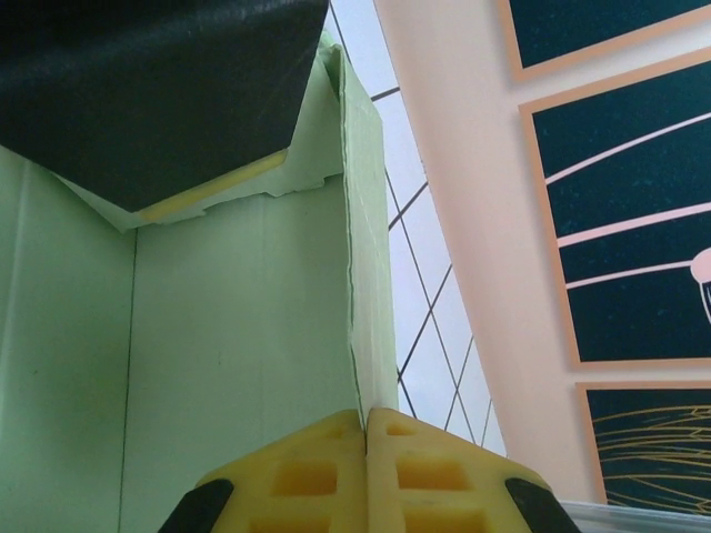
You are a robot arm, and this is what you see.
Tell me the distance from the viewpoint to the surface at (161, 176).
The depth is 8.7cm.

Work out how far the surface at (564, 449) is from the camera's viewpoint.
Approximately 60.8cm.

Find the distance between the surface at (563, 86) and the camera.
It's roughly 41.5cm from the lens.

